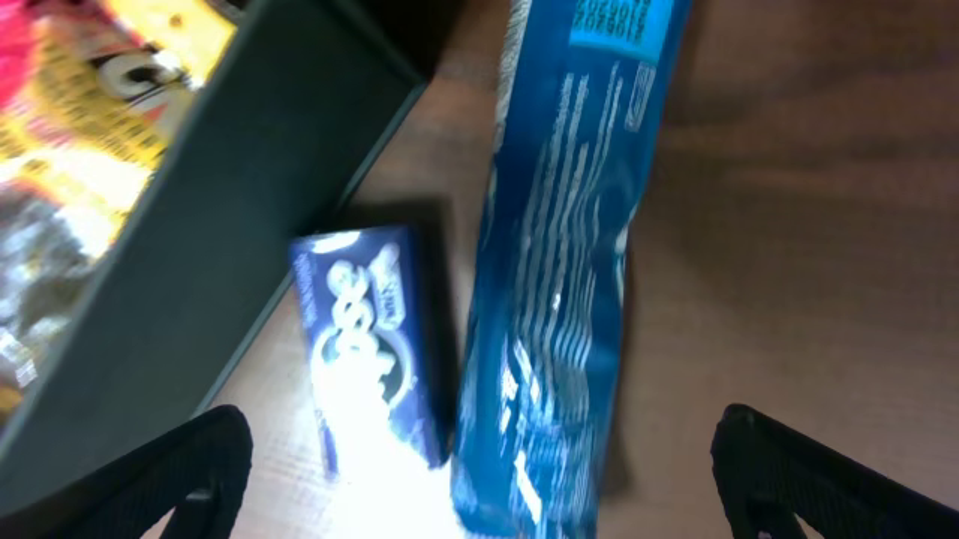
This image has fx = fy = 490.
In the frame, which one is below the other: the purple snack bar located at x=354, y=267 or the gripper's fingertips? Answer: the gripper's fingertips
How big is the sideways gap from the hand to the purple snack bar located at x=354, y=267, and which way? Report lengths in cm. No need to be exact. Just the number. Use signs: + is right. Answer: -4
